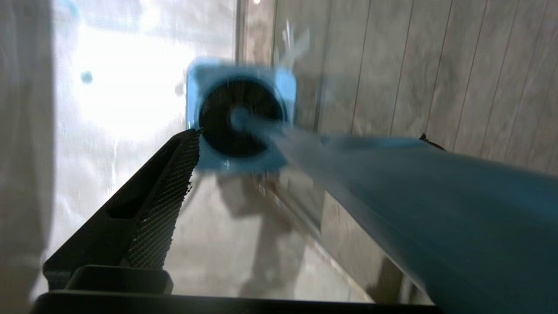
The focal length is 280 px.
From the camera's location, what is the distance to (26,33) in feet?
1.077

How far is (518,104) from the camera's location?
1.913ft

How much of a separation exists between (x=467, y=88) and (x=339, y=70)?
10.97 inches

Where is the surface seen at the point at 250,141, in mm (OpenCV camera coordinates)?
(-29, -15, 267)

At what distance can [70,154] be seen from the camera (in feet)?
1.209

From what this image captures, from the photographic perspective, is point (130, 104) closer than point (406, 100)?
Yes

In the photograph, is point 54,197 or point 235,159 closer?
point 235,159

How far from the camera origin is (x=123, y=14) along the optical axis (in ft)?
1.154

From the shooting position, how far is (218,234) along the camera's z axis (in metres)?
0.460

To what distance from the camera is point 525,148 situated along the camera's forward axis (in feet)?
2.004

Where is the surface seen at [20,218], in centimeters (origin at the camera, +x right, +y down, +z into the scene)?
(-34.2, 8.2, 36.5)

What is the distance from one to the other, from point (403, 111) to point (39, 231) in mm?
585

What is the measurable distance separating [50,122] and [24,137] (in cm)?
3.5

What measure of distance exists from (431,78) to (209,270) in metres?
0.513

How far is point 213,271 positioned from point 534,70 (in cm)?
74.9

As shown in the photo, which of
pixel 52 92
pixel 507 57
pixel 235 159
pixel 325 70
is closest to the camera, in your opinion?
pixel 235 159

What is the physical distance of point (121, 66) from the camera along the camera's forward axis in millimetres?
364

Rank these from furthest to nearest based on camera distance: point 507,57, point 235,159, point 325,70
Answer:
1. point 507,57
2. point 325,70
3. point 235,159

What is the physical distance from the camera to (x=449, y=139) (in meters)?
0.544

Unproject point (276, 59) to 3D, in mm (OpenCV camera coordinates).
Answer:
(-6, -132, 380)

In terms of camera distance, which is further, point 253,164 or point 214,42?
point 214,42

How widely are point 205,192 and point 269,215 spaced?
0.381 ft

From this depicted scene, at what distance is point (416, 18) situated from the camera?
462mm
